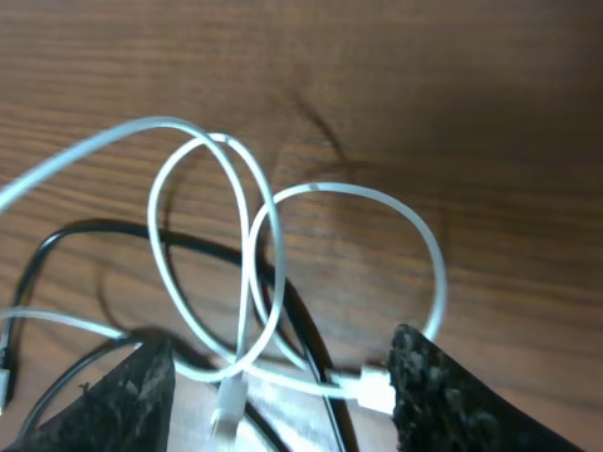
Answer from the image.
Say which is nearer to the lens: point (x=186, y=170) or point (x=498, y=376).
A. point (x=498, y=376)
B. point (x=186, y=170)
A.
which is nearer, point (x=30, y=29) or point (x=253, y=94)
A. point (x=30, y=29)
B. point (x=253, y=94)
B.
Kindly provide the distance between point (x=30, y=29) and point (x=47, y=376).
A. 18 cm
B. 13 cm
A.
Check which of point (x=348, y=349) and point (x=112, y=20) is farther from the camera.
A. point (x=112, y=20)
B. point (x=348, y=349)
A.
